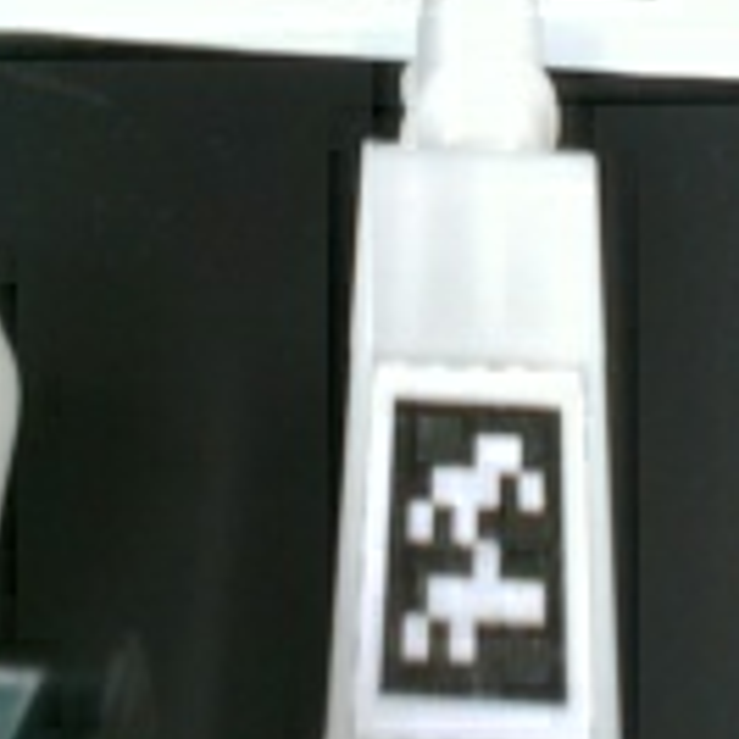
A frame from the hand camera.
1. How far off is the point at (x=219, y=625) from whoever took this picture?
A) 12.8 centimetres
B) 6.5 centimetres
A
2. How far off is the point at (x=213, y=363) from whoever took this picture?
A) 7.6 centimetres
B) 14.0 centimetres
B
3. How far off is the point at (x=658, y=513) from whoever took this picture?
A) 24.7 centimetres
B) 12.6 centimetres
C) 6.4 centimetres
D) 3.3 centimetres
B
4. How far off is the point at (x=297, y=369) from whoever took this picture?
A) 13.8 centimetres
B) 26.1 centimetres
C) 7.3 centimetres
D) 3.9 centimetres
A
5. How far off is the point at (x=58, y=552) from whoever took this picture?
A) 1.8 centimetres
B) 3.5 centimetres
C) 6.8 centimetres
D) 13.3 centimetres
D
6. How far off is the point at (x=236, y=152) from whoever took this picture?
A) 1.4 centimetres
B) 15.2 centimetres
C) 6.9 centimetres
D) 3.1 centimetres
B
